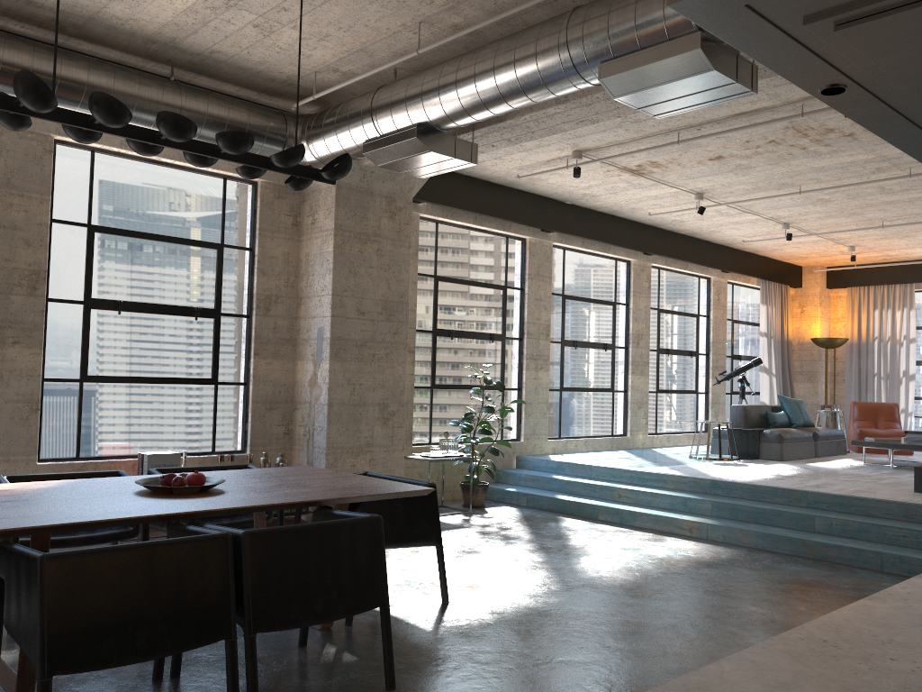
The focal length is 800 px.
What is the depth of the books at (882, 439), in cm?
984.5
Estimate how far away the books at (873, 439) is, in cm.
984.0
